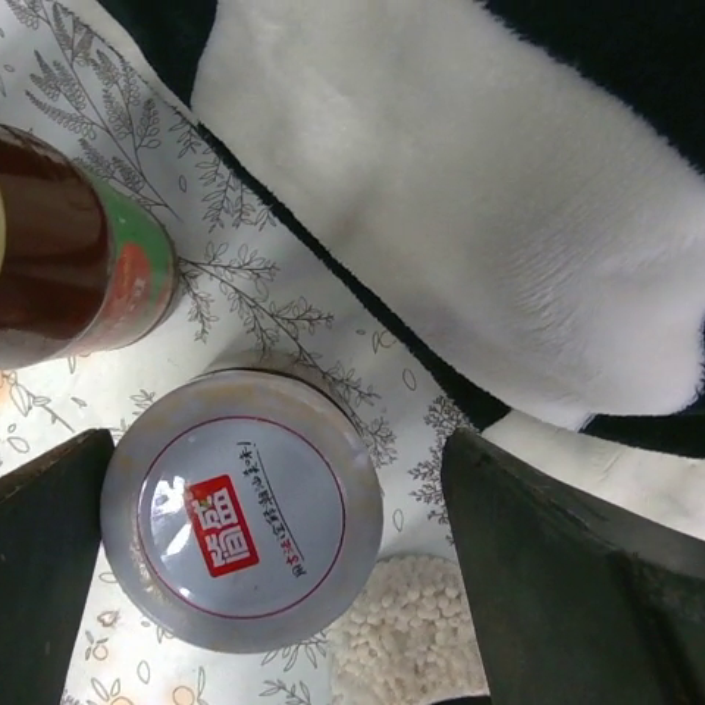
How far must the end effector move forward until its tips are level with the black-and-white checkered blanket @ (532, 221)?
0.007 m
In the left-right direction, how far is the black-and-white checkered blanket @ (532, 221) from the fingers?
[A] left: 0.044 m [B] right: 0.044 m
[B] right: 0.044 m
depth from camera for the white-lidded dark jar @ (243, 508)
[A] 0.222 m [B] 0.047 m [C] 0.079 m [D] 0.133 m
[D] 0.133 m
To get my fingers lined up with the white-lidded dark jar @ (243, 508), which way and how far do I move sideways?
left: 0.007 m
